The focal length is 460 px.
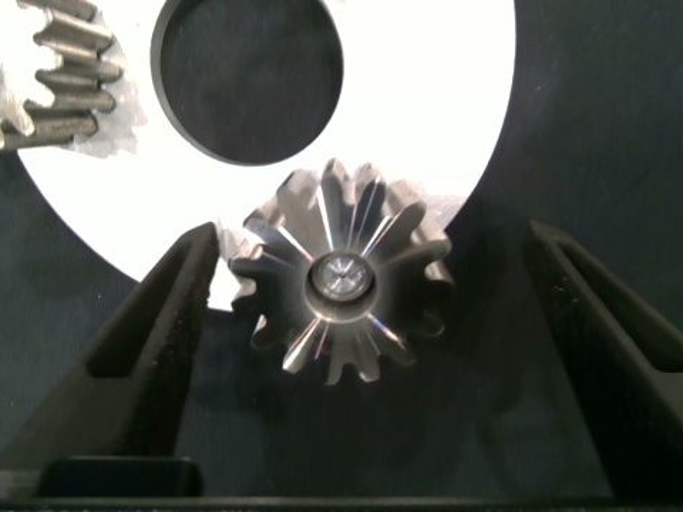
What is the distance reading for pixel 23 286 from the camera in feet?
0.47

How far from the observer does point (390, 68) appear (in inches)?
4.61

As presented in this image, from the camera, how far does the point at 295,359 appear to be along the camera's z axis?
0.11 m

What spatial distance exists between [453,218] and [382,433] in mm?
78

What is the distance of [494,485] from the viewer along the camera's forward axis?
6.40 inches

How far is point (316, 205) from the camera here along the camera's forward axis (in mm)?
101

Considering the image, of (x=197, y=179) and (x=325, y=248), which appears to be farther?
(x=197, y=179)

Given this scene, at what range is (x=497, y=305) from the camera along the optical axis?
0.14 m

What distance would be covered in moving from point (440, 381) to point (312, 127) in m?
0.09

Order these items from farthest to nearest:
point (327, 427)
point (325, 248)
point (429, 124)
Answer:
point (327, 427)
point (429, 124)
point (325, 248)

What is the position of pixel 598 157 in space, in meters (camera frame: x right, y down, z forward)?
(0.071, -0.027, 0.129)

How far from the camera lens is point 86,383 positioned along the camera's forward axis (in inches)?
2.90

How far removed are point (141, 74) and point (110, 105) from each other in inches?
0.45

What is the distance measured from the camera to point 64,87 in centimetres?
10.2

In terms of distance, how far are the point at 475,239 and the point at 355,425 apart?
7.4 cm

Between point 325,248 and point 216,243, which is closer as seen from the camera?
point 325,248

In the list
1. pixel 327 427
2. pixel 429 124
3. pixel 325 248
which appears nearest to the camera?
pixel 325 248

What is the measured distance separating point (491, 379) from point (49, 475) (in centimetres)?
12.6

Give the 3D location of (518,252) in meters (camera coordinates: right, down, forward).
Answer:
(0.052, -0.001, 0.137)

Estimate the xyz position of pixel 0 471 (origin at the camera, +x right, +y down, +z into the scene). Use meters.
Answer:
(-0.047, 0.029, 0.061)

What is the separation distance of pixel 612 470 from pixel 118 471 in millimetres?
85

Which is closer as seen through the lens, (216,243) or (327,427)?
(216,243)

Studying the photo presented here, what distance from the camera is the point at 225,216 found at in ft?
0.42
